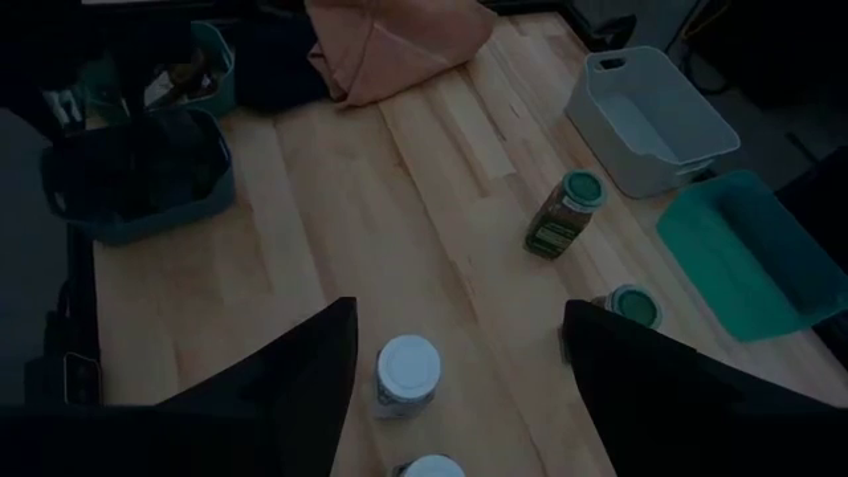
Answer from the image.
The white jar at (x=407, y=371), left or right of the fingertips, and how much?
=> Left 2.5 centimetres.
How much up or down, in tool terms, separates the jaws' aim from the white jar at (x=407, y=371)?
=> Down 13.5 centimetres.
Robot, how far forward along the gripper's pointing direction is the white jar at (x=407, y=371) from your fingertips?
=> Approx. 15.4 centimetres.
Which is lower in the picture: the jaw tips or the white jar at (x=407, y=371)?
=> The white jar at (x=407, y=371).
